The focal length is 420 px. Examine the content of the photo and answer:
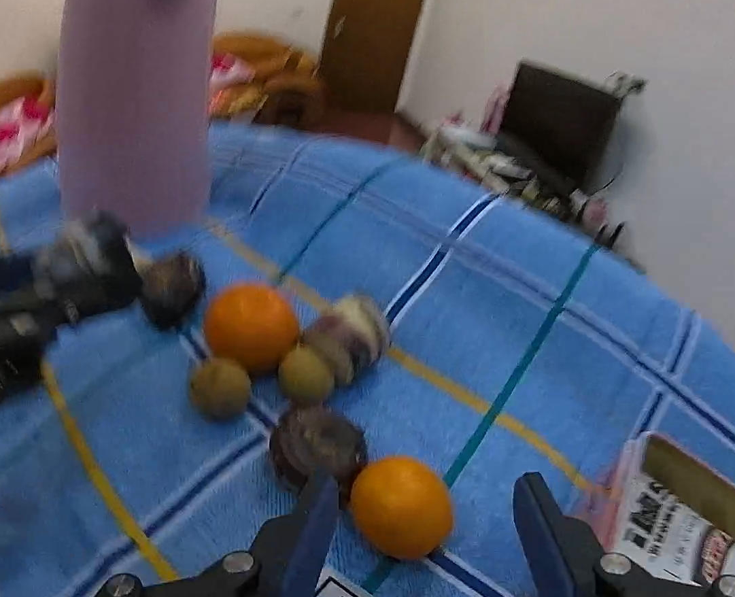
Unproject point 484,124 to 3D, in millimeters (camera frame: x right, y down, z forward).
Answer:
(647, -1058, 2263)

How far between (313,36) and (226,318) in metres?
4.33

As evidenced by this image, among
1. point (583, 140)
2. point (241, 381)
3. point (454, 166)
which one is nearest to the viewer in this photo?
point (241, 381)

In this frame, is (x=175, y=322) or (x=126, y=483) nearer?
(x=126, y=483)

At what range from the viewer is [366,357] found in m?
0.20

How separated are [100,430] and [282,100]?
3.28 metres

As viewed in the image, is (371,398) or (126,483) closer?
(126,483)

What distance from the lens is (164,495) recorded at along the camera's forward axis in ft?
0.47

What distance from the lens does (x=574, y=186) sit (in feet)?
4.87

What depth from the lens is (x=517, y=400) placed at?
204 millimetres

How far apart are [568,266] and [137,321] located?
0.26m

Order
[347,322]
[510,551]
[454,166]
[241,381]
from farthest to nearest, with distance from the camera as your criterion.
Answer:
1. [454,166]
2. [347,322]
3. [241,381]
4. [510,551]

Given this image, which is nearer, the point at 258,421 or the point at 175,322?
the point at 258,421

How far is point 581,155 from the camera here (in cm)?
144.5

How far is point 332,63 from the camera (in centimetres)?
377.2

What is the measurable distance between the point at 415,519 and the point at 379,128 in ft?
13.22

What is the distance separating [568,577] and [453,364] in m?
0.16

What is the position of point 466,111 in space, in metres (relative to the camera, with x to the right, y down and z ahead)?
(0.661, -1.377, 2.761)

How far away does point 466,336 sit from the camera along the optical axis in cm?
23.0

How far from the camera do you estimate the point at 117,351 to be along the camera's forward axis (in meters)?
0.20

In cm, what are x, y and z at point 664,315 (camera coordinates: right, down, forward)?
(17.7, 0.3, 20.6)

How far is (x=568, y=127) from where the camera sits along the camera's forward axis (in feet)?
4.95

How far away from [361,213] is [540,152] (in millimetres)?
1721
